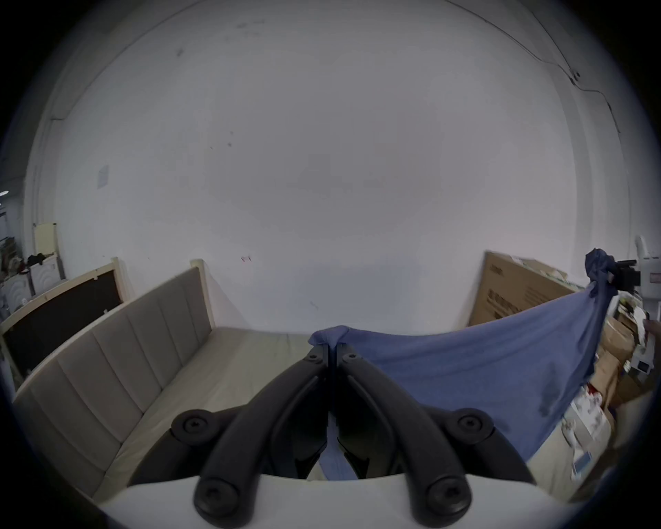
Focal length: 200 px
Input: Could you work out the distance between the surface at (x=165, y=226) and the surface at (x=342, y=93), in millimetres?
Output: 1139 millimetres
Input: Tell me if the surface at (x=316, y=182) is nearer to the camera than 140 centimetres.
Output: yep
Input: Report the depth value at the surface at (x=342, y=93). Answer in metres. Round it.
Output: 0.66 metres
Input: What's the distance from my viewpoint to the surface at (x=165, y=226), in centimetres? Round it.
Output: 83 centimetres
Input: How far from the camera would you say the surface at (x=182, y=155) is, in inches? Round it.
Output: 29 inches
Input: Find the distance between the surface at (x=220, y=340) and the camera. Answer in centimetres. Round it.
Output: 85 centimetres
